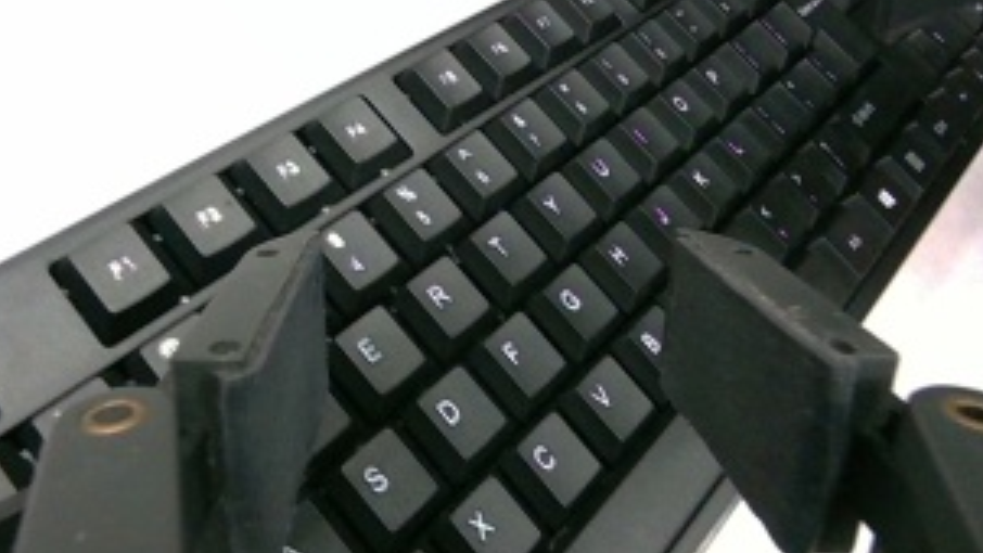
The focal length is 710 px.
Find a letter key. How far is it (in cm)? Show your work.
Pixel: (515, 395)
Opposite edges: (490, 335), (541, 386)
Span in pixels = √((541 - 490)² + (386 - 335)²) = 72 px
Physical span ≈ 1.4 cm
Depth = focal length · physical span / span in pixels = 710 · 1.4 / 72 = 13.8 cm
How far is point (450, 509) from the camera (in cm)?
12.9
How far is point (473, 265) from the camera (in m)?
0.152
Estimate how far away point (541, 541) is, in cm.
13.3
